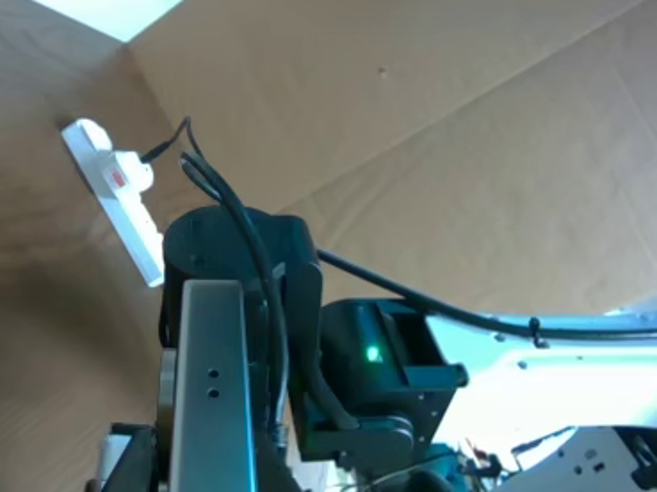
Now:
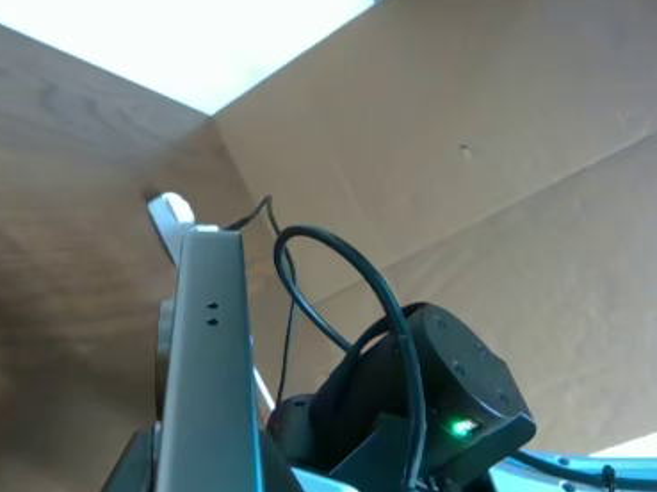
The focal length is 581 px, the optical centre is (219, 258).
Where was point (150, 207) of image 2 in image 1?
[64, 135]
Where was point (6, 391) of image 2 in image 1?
out of view
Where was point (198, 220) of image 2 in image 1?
[115, 146]
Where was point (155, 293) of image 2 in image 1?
[76, 222]
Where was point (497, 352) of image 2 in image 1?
[415, 272]
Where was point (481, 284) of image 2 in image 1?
[400, 206]
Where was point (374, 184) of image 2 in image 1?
[295, 110]
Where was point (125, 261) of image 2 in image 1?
[41, 190]
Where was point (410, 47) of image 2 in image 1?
out of view
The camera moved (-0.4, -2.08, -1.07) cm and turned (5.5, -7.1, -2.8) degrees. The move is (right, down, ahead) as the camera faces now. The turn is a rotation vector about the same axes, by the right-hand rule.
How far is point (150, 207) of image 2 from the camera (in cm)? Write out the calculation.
Match in image 1: (64, 135)
Lens distortion: small
With the camera's turn undone = (64, 135) rotated by (-5.5, 7.1, 2.8) degrees = (145, 189)
Disparity in y = 189 − 207 = -18 px
Pixels from centre = 189 − 258 = -69 px
Depth = (focal length × move down − pixels from centre × move ahead) ÷ disparity = (581 × (-2.08) − (-69) × (-1.07)) ÷ (-18) = (-1208.48 − 73.83) ÷ (-18) = -1282.31 ÷ (-18) = 71.2 cm
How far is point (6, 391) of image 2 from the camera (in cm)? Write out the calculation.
Match in image 1: out of view, so can't triangulate
Depth ≈ 38.2 cm
